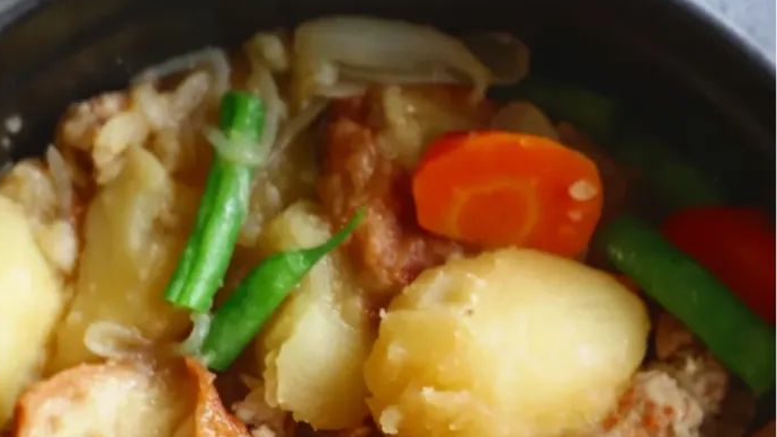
**Question:** The carrot slice near (509, 193) and pixel (159, 276): distance?
**Answer:** About 7.1 centimeters apart.

**Question:** Please estimate how far pixel (547, 124) lies from pixel (517, 311).
**Answer:** Estimated: 4.7 centimeters.

**Question:** How much distance separates the camera from the carrot slice near (509, 193)?
**Answer:** Depth: 42.4 centimeters.

**Question:** At what distance from the camera does pixel (547, 124) appear?
**Answer:** 43.6 centimeters from the camera.

